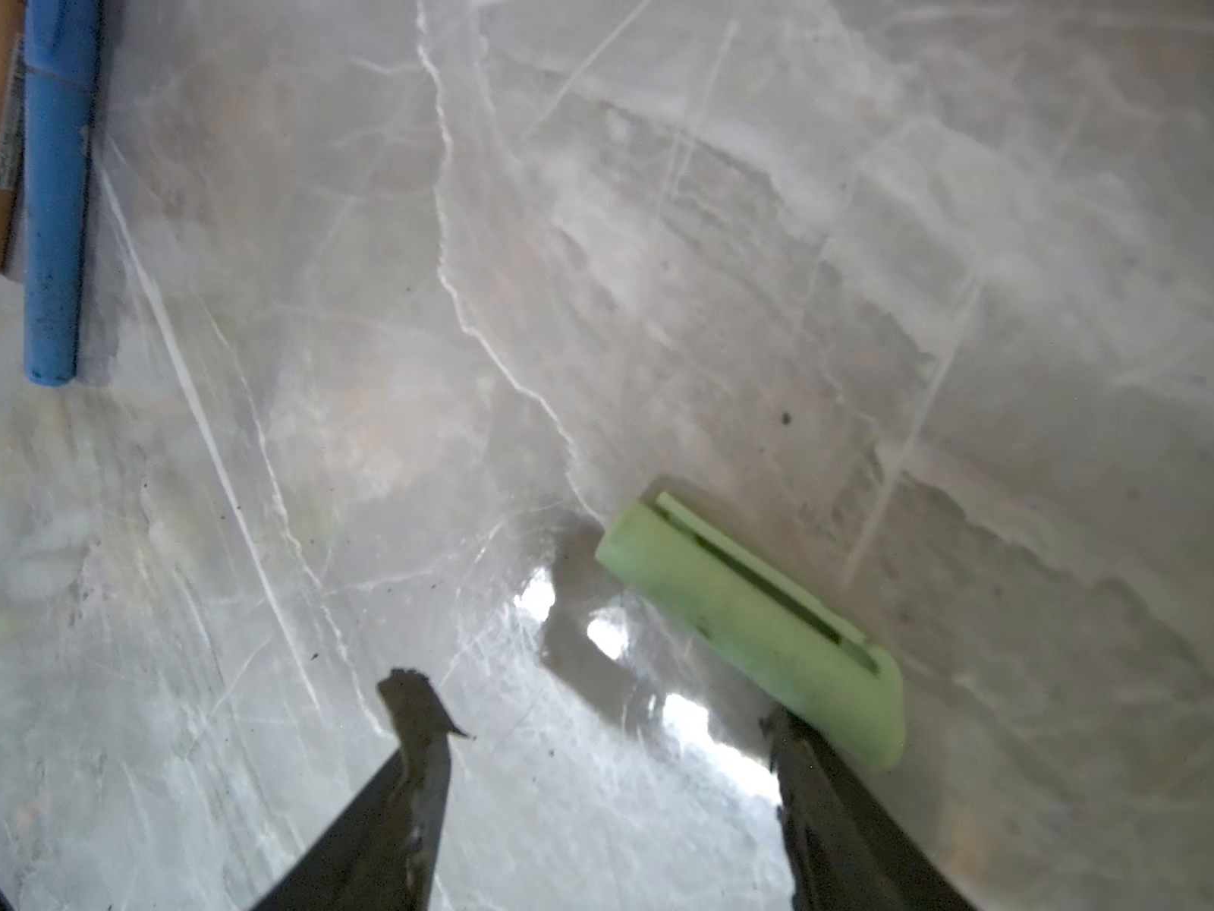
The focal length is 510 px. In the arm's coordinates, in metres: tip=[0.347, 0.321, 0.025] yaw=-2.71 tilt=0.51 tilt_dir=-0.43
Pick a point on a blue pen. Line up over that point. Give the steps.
Blue pen: pixel (58, 295)
Where the gripper would land: (628, 702)
Gap right in the image ≈ -0.173 m
Gap up in the image ≈ 0.090 m
Image right, in the arm's axes = (cos(yaw), sin(yaw)) = (cos(-2.71), sin(-2.71)) = (-0.908, -0.418)
Image up, in the arm's axes = (-sin(yaw), cos(yaw)) = (0.418, -0.908)
Move = gap right × image right + gap up × image up = -0.173 × (-0.908, -0.418) + 0.090 × (0.418, -0.908) = (0.195, -0.009) m
Goal = tip + move = (0.347, 0.321) + (0.195, -0.009) = (0.542, 0.312) m
Distance to move = √(0.195² + (-0.009)²) = 0.195 m
Already lined up (within 0.02 m)? 0.195 ≥ 0.02, so no
